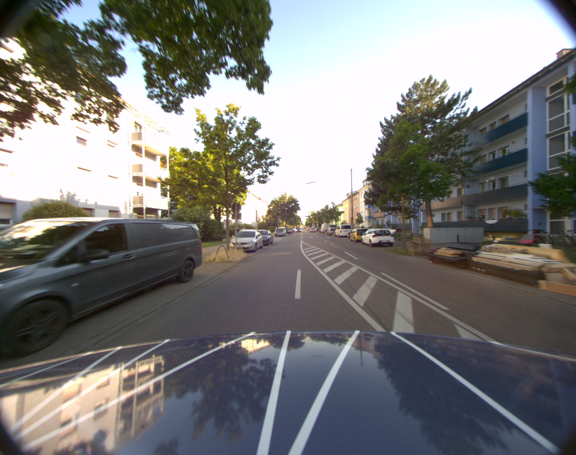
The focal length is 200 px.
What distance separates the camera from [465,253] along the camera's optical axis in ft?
25.5

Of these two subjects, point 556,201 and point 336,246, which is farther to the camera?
point 336,246

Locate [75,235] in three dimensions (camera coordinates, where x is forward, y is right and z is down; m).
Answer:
(3.47, -3.66, 0.10)

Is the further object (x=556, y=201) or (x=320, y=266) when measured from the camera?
(x=556, y=201)

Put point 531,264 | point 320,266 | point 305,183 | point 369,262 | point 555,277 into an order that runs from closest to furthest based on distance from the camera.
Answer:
1. point 555,277
2. point 531,264
3. point 320,266
4. point 369,262
5. point 305,183

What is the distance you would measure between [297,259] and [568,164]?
49.0ft

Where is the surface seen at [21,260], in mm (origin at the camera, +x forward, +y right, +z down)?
(3069, -4065, 469)

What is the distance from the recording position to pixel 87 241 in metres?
3.46

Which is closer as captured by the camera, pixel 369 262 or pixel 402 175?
pixel 369 262

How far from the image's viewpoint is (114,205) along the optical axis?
16.1 metres

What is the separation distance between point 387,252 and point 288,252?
665cm

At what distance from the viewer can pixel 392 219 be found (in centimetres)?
3965

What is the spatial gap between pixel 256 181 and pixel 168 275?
7120 millimetres

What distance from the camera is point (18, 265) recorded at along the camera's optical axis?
2.85 meters

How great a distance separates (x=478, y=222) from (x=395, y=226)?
14.8 m

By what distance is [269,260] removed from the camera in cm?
1048

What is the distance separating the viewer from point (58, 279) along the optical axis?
293cm

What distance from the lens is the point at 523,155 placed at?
625 inches

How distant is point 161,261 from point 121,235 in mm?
1154

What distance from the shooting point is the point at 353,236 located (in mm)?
21418

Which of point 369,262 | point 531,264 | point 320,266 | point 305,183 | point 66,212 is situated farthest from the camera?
point 305,183

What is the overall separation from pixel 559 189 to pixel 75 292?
17.6 meters

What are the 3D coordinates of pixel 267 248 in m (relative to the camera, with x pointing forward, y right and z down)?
(16.76, -1.78, 1.57)
